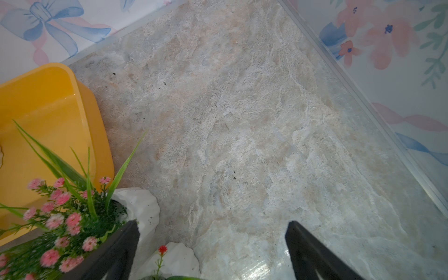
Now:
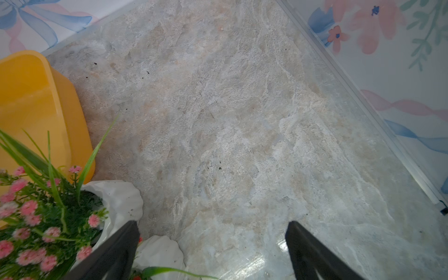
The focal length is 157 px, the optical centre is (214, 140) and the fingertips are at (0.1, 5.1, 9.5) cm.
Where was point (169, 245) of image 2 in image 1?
[186, 252]
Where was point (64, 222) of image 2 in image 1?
[97, 231]
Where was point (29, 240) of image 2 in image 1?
[68, 248]
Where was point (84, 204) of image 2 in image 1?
[111, 213]
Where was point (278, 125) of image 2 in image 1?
[291, 137]
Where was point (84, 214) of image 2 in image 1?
[112, 222]
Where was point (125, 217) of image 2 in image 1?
[145, 225]
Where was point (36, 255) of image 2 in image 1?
[75, 263]
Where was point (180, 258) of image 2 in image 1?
[196, 266]
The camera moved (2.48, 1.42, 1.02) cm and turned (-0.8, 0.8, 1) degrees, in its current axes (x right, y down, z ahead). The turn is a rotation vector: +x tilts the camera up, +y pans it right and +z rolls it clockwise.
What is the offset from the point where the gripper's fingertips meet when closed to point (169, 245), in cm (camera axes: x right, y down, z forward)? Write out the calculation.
In image 1: (186, 252)
Lens distortion: small
Without the rotation = (186, 252) rotated by (0.8, -0.8, -1) degrees = (186, 249)
Shift in x = 186 - 169 = 17 px
Pixels from centre = 186 - 214 = -28 px
Depth = (focal length * move right - pixels from centre * move ahead) / shift = (157 * 2.48 - (-28) * 1.02) / 17 = (389.36 - (-28.56)) / 17 = 417.92 / 17 = 24.6 cm
Right of the camera ~ -6.9 cm
Down from the camera ~ 15.3 cm
Offset = (right, down, depth) - fingertips = (-6.9, 15.3, 24.6) - (0.1, 5.1, 9.5) = (-7.0, 10.2, 15.1) cm
Between the fingers? no
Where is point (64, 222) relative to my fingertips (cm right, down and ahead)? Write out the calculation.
In image 1: (97, 231)
Lens distortion: small
Without the rotation = (97, 231) rotated by (0.8, -0.8, -1) degrees = (96, 231)
Shift in x = 96 - 64 = 32 px
Pixels from centre = 96 - 214 = -118 px
Depth = (focal length * move right - pixels from centre * move ahead) / shift = (157 * 2.48 - (-118) * 1.02) / 32 = (389.36 - (-120.36)) / 32 = 509.72 / 32 = 15.9 cm
Right of the camera ~ -15.2 cm
Down from the camera ~ 7.8 cm
Offset = (right, down, depth) - fingertips = (-15.2, 7.8, 15.9) - (0.1, 5.1, 9.5) = (-15.3, 2.7, 6.4) cm
Between the fingers? no
